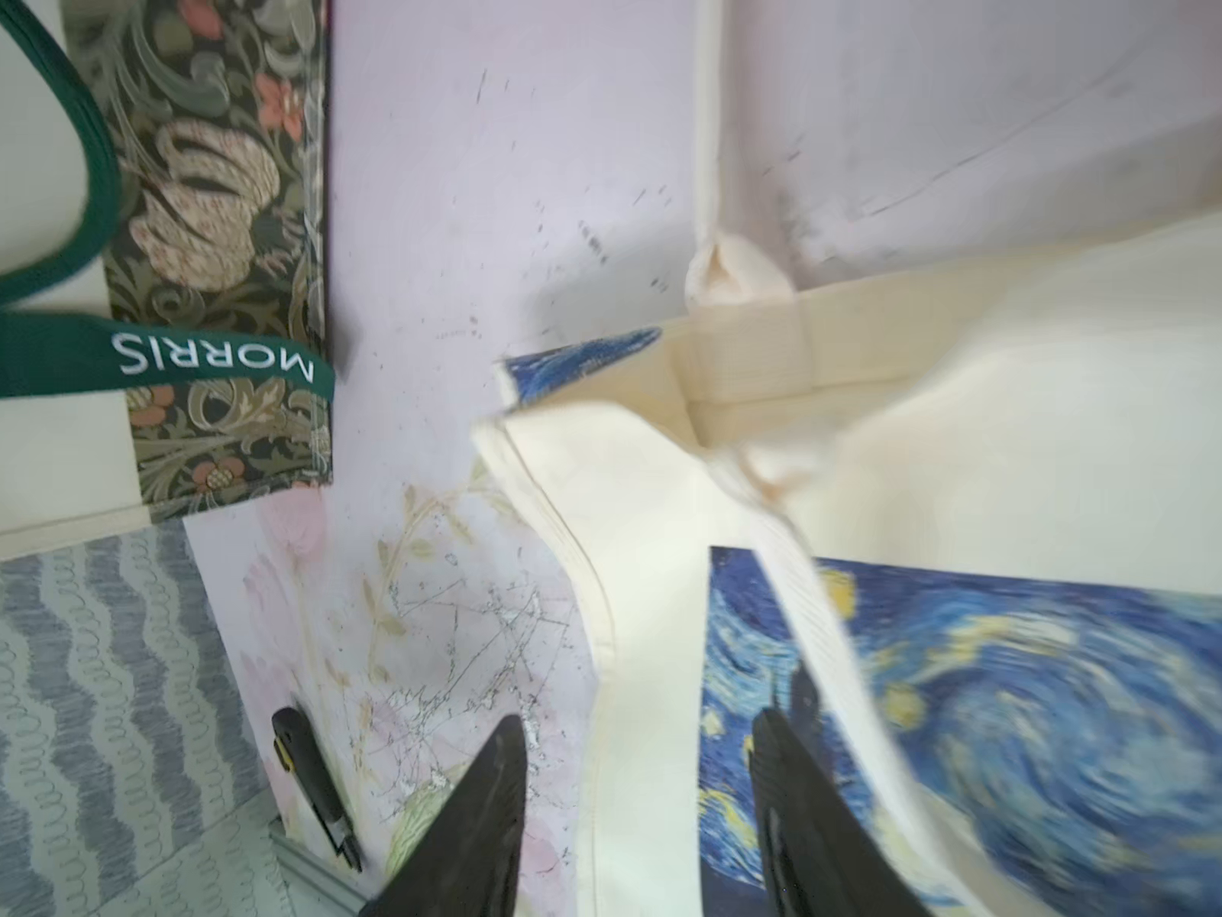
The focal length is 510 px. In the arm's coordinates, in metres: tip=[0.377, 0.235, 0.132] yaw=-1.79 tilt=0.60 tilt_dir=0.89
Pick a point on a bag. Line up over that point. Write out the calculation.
Bag: pixel (973, 510)
Spot straight below the gripper: (799, 535)
Gap right in the picture ≈ 0.052 m
Gap up in the picture ≈ 0.024 m
Picture right, in the arm's axes = (cos(yaw), sin(yaw)) = (cos(-1.79), sin(-1.79)) = (-0.217, -0.976)
Picture up, in the arm's axes = (-sin(yaw), cos(yaw)) = (0.976, -0.217)
Move = gap right · picture right + gap up · picture up = 0.052 · (-0.217, -0.976) + 0.024 · (0.976, -0.217) = (0.012, -0.056) m
Goal = tip + move = (0.377, 0.235) + (0.012, -0.056) = (0.389, 0.179) m
Length of the move = √(0.012² + (-0.056)²) = 0.057 m
Lined up before moving (within 0.02 m)? 0.057 ≥ 0.02, so no
